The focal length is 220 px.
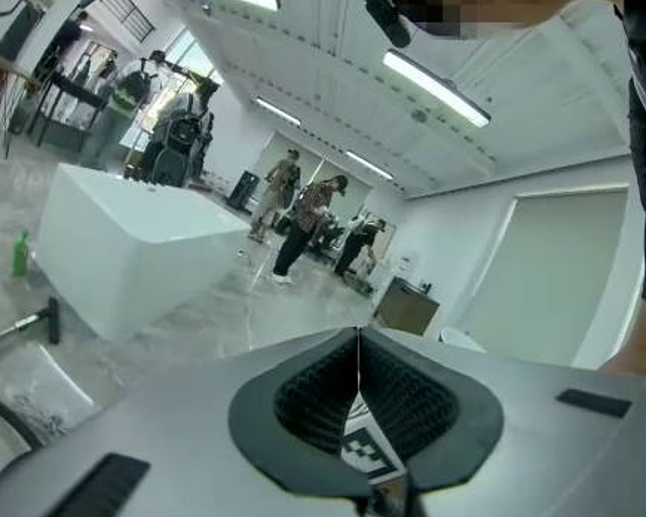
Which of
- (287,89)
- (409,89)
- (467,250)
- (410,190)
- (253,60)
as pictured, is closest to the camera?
(409,89)

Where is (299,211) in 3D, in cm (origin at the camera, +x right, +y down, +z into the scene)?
(-31.0, -58.9, 282.4)

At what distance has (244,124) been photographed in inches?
189.91

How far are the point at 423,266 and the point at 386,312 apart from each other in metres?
1.14

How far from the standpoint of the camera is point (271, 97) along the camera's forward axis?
4.12 m

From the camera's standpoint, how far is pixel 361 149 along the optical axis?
172.58 inches

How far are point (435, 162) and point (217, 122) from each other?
5260 mm

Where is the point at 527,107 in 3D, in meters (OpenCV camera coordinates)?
(1.961, -1.409, 1.315)

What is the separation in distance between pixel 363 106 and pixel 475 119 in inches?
82.62

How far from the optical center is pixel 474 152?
8.041ft

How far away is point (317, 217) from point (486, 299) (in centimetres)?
234.8

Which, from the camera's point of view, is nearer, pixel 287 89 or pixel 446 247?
pixel 446 247

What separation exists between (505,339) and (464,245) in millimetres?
1527

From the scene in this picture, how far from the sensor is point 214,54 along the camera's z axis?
127.09 inches

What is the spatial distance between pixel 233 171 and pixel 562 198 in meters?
6.21

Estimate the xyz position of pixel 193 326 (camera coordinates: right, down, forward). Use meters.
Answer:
(-0.847, 0.457, 1.412)

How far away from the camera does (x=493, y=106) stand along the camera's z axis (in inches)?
62.85

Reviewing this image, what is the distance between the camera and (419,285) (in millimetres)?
3643

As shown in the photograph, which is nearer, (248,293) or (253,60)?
(248,293)

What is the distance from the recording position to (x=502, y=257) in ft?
7.49

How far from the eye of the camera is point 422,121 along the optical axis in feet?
6.83

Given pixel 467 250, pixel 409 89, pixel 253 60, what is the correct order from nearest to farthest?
1. pixel 409 89
2. pixel 467 250
3. pixel 253 60
